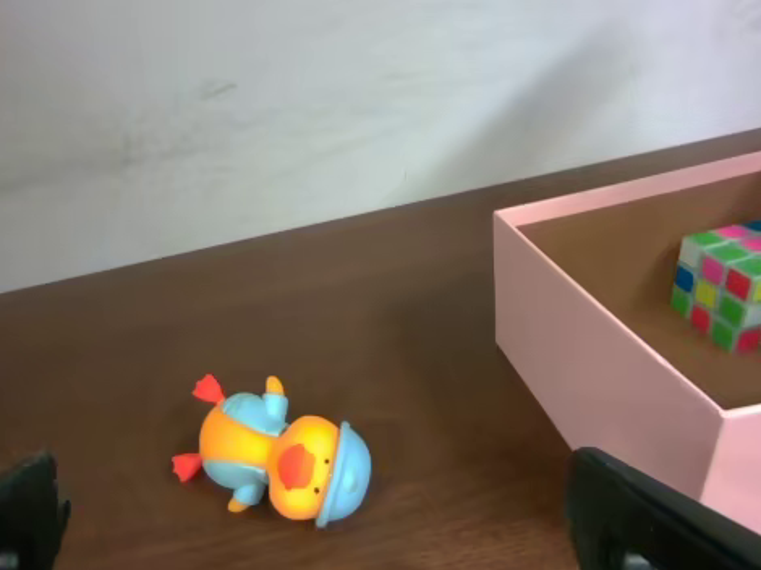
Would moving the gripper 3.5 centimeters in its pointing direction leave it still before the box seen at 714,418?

yes

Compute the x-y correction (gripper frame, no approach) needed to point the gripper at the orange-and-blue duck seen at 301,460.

To center the orange-and-blue duck seen at 301,460 on the tool axis, the gripper moves 0.9 centimeters to the left and 12.3 centimeters down.

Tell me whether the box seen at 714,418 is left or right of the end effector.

Right for the box seen at 714,418.

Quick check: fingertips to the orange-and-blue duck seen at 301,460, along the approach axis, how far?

Something like 13.3 centimeters.

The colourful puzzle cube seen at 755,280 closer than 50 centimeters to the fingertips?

yes

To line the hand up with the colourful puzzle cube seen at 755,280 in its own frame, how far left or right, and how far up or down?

You'd move 24.8 centimeters to the right and 5.2 centimeters down.

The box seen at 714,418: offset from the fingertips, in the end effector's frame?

In the end effector's own frame, reaching the box seen at 714,418 takes a move of 13.6 centimeters to the right, 4.5 centimeters down and 7.1 centimeters forward.

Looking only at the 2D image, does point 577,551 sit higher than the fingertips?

No.

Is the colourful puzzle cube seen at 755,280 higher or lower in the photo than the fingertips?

In the photo, the colourful puzzle cube seen at 755,280 appears higher than the fingertips.

